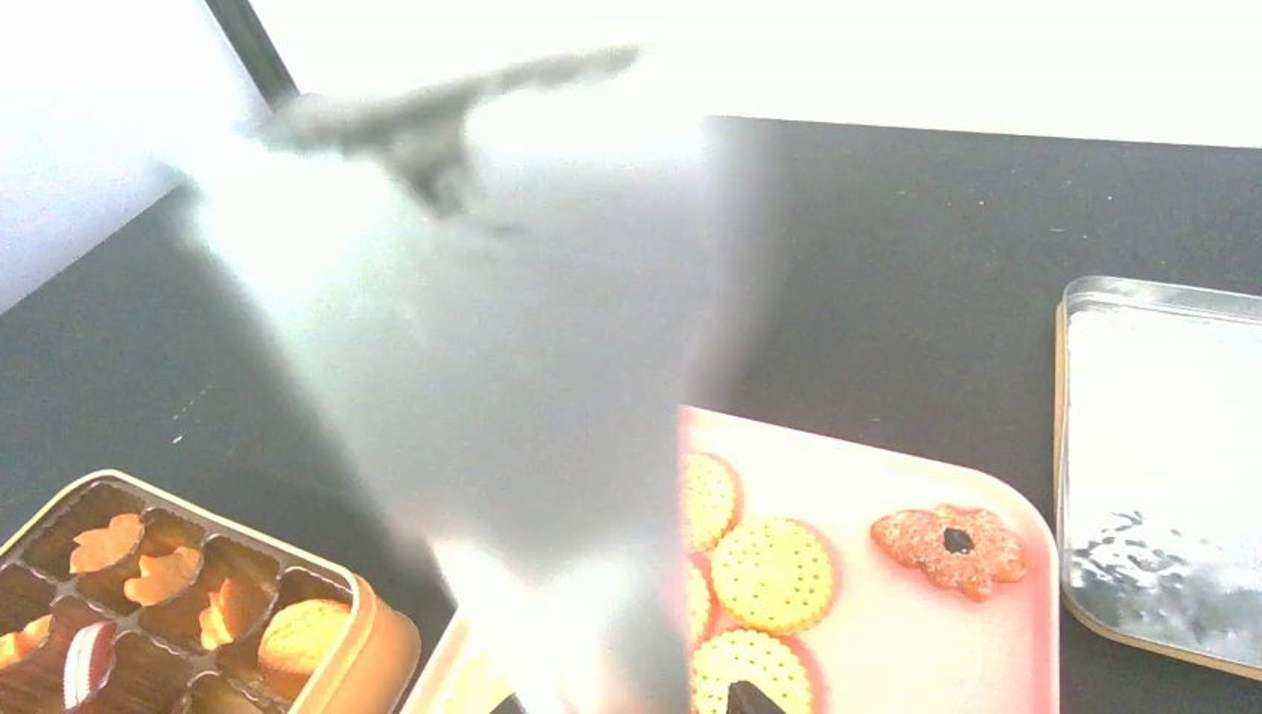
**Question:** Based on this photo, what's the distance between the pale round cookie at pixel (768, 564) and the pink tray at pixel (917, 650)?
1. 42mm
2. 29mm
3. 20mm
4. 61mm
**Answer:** 4.

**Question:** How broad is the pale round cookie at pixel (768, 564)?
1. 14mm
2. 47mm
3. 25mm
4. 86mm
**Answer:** 2.

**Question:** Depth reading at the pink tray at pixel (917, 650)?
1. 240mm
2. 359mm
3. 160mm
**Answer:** 1.

